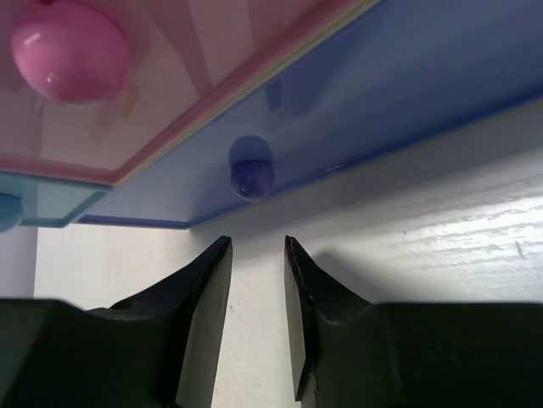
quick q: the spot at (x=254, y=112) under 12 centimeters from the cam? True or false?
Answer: True
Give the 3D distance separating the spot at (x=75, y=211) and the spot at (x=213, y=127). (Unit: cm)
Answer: About 9.9 centimeters.
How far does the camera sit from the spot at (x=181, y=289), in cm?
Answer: Roughly 8.8 centimeters from the viewpoint.
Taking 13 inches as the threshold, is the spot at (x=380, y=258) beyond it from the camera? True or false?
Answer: False
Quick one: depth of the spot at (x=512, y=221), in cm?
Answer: 10.6 centimeters from the camera.
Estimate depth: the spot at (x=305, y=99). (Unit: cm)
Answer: It's about 9.4 centimeters away.
